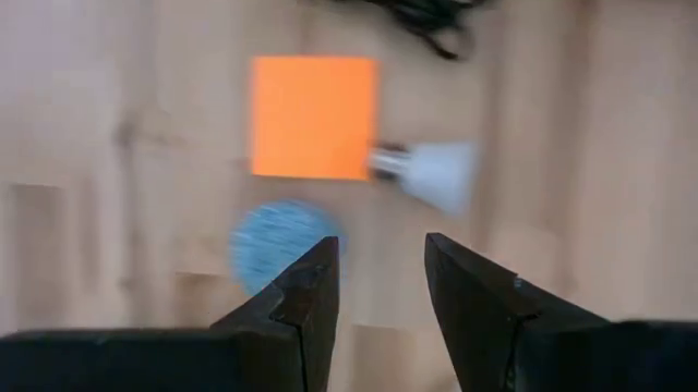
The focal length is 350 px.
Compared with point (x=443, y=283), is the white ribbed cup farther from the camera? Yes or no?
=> I don't see any white ribbed cup in this image.
What is the Euclidean distance between point (x=579, y=316) and point (x=554, y=166)? Answer in a sentence.
=> I'd say 17.9 centimeters.
What's the depth to point (x=609, y=285)? Tell me briefly.
=> Depth: 21.4 centimeters.
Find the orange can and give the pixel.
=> I can't tell, because I don't see any orange can.
